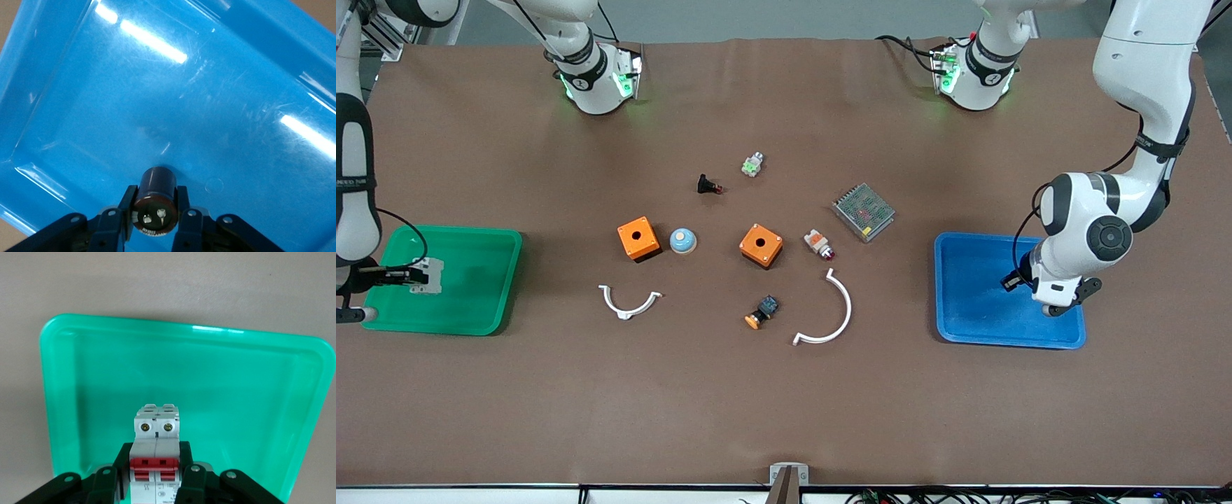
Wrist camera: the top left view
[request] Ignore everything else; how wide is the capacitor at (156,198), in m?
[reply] 0.026 m
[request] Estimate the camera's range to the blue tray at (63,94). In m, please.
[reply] 0.179 m
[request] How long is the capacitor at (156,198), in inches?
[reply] 2.0 in
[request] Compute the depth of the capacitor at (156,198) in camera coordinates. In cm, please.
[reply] 12.7 cm
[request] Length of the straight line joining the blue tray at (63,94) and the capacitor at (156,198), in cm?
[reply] 12.5 cm
